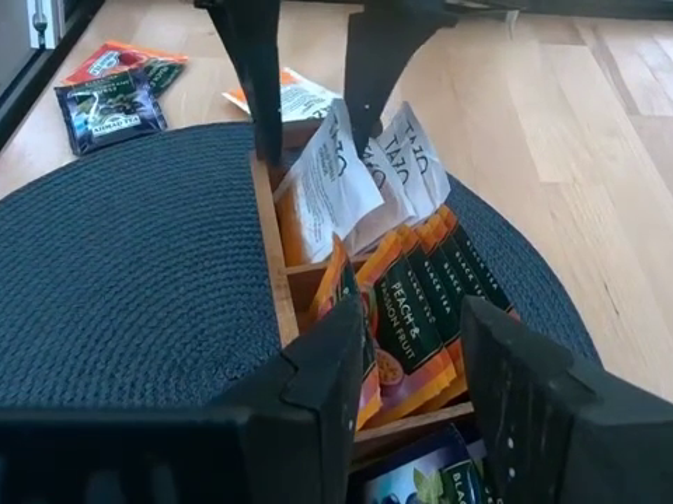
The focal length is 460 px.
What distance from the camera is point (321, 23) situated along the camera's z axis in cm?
44.2

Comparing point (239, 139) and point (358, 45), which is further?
point (239, 139)

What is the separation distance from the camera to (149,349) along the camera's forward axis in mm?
240

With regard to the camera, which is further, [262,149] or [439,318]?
[262,149]

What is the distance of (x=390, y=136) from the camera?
231mm

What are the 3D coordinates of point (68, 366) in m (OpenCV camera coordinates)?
(-0.133, 0.057, 0.235)

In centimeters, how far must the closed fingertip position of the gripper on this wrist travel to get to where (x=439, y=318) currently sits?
7.1

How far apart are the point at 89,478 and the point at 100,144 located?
0.340 meters

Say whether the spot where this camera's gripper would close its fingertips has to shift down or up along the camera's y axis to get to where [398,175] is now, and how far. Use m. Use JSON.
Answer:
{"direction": "up", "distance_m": 0.056}

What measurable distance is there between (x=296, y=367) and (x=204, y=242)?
0.733ft

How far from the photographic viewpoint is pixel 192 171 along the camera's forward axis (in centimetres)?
31.6

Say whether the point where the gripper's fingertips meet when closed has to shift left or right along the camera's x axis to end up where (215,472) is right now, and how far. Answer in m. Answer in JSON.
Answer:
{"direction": "left", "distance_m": 0.028}

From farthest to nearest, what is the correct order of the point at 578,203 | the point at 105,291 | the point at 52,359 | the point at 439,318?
the point at 578,203 → the point at 105,291 → the point at 52,359 → the point at 439,318

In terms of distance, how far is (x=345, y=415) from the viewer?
0.085 meters

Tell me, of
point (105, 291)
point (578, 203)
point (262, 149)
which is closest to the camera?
point (262, 149)

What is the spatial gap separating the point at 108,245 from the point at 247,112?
0.473 ft

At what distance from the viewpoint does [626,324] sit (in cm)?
24.6

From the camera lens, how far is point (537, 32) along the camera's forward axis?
1.430 ft

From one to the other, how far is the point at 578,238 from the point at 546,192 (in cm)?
4.2

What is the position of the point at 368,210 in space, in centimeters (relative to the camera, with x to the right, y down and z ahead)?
(1.5, -1.9, 20.5)

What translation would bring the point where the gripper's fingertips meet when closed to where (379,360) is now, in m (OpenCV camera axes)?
(-0.001, 0.026, 0.080)

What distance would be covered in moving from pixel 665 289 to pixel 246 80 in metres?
0.263

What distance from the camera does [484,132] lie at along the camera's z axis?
34.5cm

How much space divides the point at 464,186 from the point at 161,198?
0.657 ft

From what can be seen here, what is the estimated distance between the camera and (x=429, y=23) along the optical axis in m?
0.187

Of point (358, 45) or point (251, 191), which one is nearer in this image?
point (358, 45)

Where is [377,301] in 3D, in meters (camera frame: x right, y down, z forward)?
(0.018, 0.021, 0.195)
